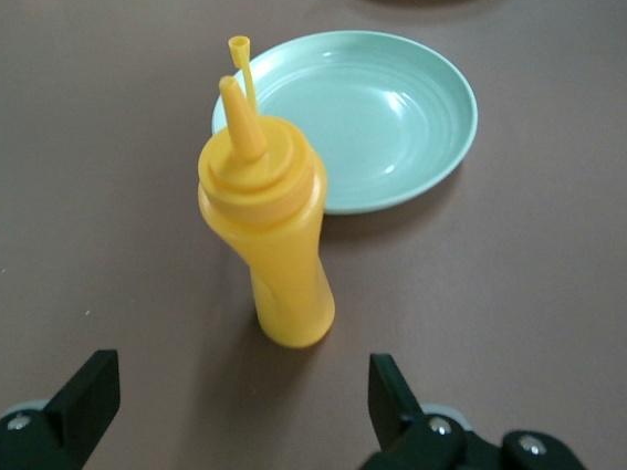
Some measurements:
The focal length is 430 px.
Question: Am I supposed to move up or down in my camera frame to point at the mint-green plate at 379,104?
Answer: Going by the hand-eye camera, the hand must shift toward the mint-green plate at 379,104 up.

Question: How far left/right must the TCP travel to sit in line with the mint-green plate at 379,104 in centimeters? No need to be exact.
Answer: The lateral move that lines the hand up with the mint-green plate at 379,104 is 10 centimetres right.

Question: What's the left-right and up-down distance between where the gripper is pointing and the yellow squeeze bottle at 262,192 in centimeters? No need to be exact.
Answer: To face the yellow squeeze bottle at 262,192 head-on, the hand should translate 1 centimetre right and 7 centimetres up.

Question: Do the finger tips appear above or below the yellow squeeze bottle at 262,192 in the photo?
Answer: In the photo, the finger tips are below the yellow squeeze bottle at 262,192.

